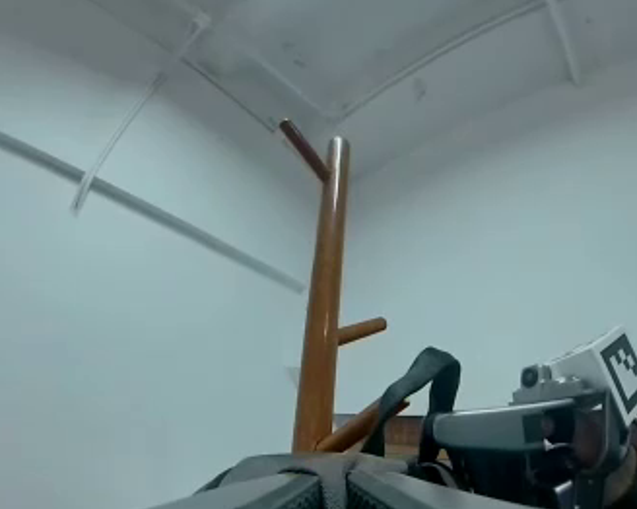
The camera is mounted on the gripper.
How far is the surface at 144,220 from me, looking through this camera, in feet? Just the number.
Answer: 4.2
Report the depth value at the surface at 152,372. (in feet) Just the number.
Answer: 3.5
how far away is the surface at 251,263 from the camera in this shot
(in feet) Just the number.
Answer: 5.2
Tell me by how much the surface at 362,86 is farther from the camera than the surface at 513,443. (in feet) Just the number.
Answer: 5.7
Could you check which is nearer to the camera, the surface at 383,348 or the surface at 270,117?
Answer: surface at 383,348
